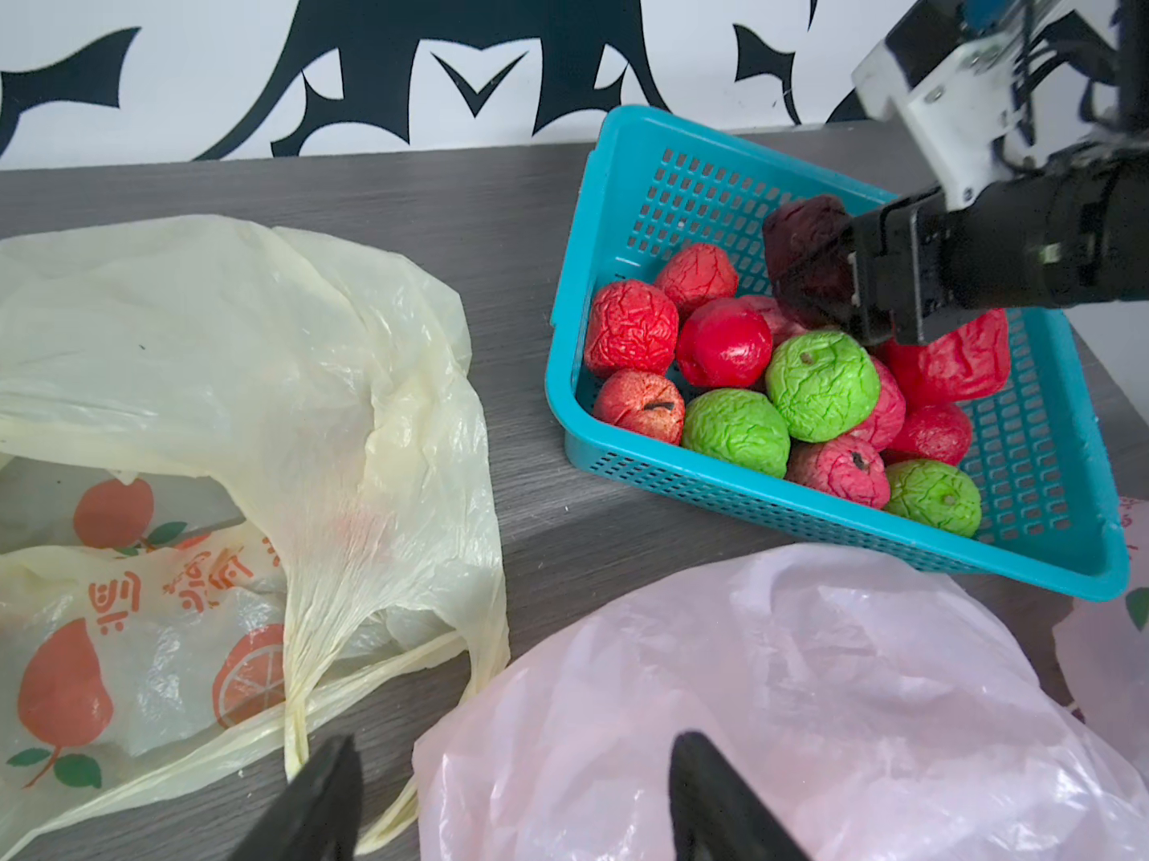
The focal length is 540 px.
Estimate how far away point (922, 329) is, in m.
0.274
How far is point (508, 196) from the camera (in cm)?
48.7
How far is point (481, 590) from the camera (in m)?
0.318
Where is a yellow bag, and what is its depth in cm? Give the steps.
Pixel: (181, 333)
Edges: (47, 232), (117, 811)
Apparent span = sqrt((117 - 47)^2 + (811 - 232)^2) = 583 px
True span: about 25.2 cm
Depth = focal length * true span / apparent span = 540 * 25.2 / 583 = 23.3 cm
